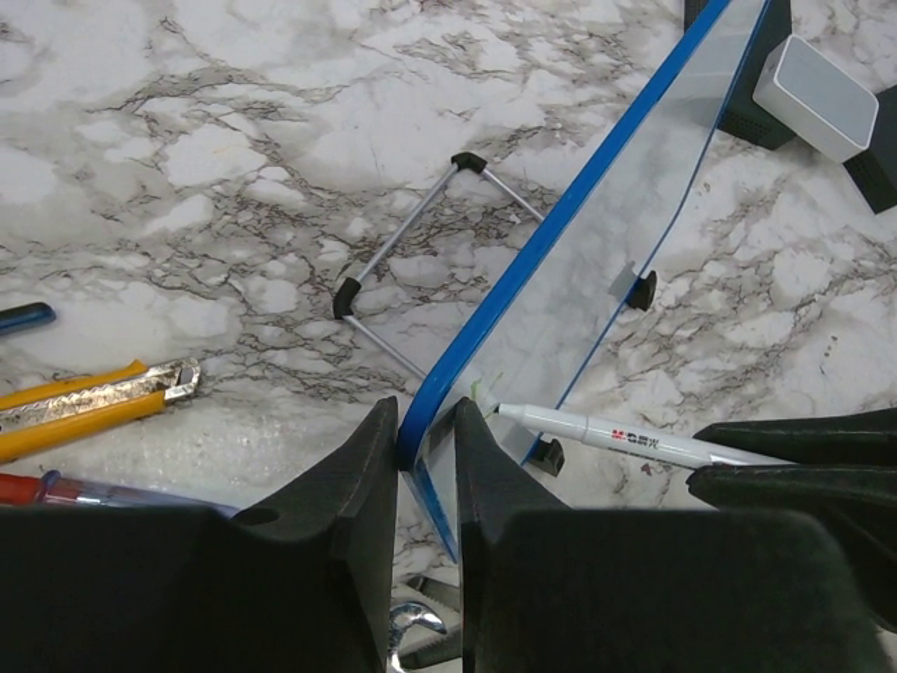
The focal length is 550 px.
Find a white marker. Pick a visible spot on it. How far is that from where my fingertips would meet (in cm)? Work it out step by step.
Where the fingertips would meet: at (428, 413), depth ≈ 14.9 cm
White marker: at (634, 440), depth ≈ 17.7 cm
Ahead = object depth − fingertip depth = 17.7 − 14.9 = 2.8 cm
Right of the fingertips ≈ 6.5 cm
Down from the fingertips ≈ 1.3 cm
Straight-line distance = √(ahead² + right² + down²) = √(2.8² + 6.5² + 1.3²) = 7.2 cm
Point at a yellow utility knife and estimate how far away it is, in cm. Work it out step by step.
Position in the image: (51, 414)
Edges: (88, 378), (104, 428)
Apparent span = √((104 − 88)² + (428 − 378)²) = 52 px
Physical span ≈ 2.7 cm
Distance = focal length × physical span ÷ apparent span = 550 × 2.7 ÷ 52 = 28.6 cm
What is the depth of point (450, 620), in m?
0.31
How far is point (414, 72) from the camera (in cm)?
39.6
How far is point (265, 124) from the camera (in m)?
0.35
